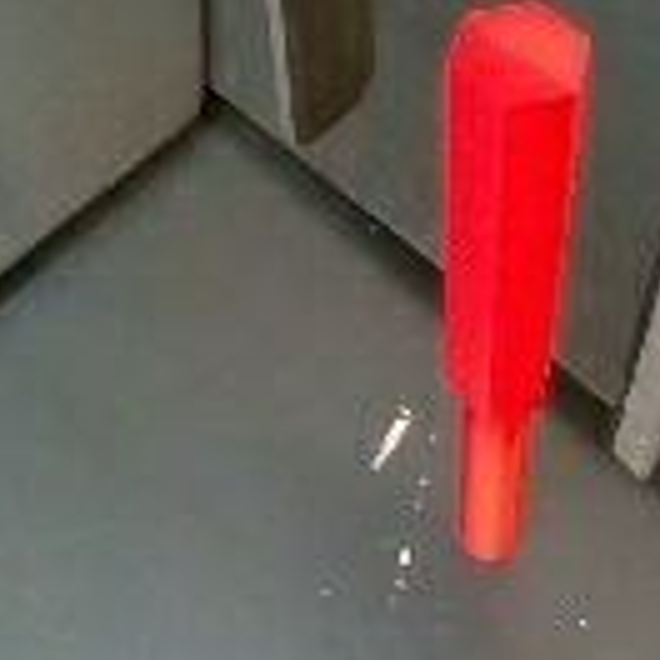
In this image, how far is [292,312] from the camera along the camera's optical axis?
236 millimetres

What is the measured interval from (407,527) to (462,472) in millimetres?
28

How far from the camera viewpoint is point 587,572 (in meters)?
0.18

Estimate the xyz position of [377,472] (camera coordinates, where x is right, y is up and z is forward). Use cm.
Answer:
(1.3, -2.8, 20.3)

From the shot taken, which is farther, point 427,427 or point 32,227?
point 32,227

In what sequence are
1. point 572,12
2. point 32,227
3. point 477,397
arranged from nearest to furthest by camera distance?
point 477,397
point 572,12
point 32,227

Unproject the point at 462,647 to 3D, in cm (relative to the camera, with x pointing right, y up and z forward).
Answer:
(3.0, -5.5, 17.5)

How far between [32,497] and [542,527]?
0.431ft

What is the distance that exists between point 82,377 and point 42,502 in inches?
1.25

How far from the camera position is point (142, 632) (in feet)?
0.61

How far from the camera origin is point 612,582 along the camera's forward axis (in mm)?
179

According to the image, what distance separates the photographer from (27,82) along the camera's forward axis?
25.4cm

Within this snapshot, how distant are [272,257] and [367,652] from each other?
0.344ft

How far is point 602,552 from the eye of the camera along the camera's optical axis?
183 millimetres

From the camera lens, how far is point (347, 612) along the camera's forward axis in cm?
18.3

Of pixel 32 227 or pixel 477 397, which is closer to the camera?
pixel 477 397

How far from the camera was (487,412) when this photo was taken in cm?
14.7

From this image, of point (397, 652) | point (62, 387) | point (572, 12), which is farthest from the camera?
point (62, 387)

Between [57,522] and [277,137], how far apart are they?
11.7 centimetres

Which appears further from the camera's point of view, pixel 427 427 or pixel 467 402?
pixel 427 427

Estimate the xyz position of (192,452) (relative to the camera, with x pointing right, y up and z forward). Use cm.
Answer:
(-3.6, -2.5, 21.3)

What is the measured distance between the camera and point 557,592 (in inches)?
7.05

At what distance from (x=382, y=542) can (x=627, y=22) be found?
118 millimetres
